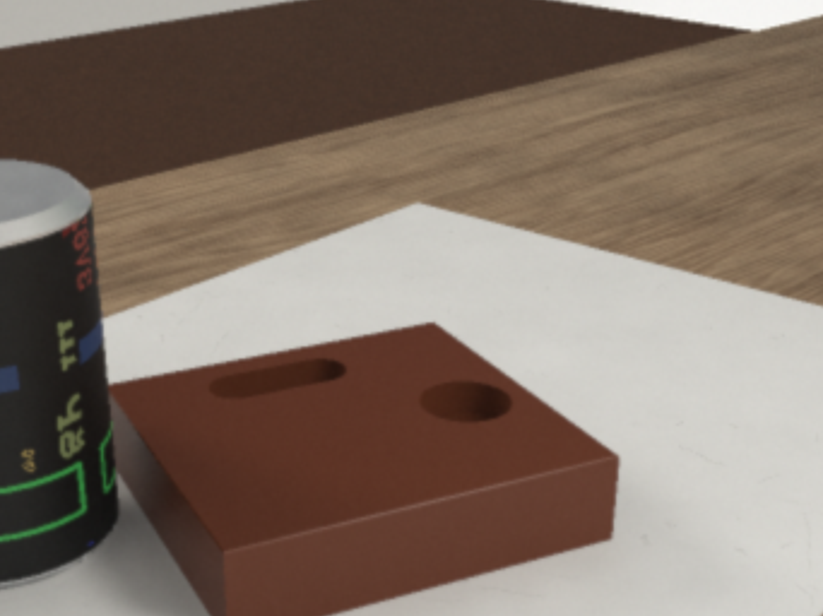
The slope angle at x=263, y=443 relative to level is 0 degrees.
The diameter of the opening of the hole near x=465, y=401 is 3.0 centimetres.
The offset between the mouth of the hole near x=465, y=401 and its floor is 1.2 centimetres.
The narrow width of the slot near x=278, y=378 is 1.9 centimetres.
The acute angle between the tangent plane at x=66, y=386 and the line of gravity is 0 degrees.
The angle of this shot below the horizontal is 22 degrees.
